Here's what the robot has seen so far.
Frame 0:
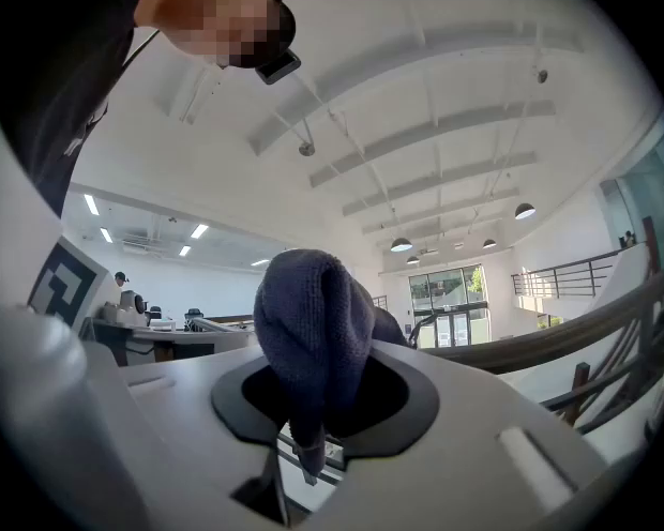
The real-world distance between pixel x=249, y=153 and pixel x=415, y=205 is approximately 4.16 meters.
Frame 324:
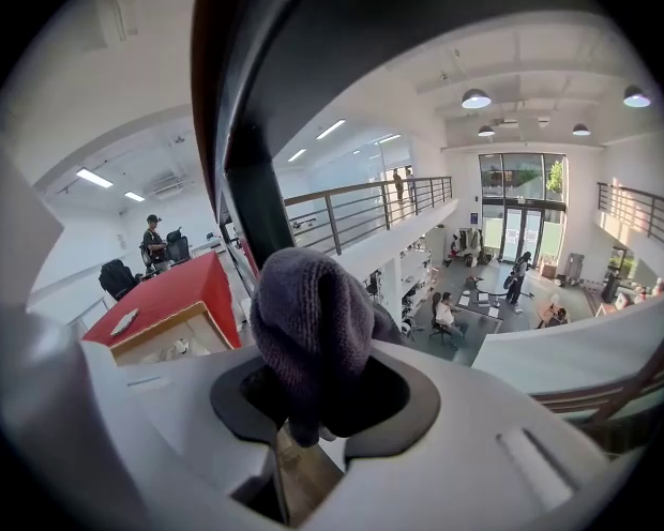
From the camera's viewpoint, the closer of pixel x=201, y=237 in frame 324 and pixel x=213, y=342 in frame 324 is pixel x=213, y=342 in frame 324.
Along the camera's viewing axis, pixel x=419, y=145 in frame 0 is 2.34 meters out.
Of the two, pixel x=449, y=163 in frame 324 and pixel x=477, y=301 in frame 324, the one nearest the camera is pixel x=477, y=301 in frame 324.
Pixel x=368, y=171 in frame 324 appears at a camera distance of 4.61 meters.
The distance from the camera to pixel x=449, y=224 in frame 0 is 4.90 meters.
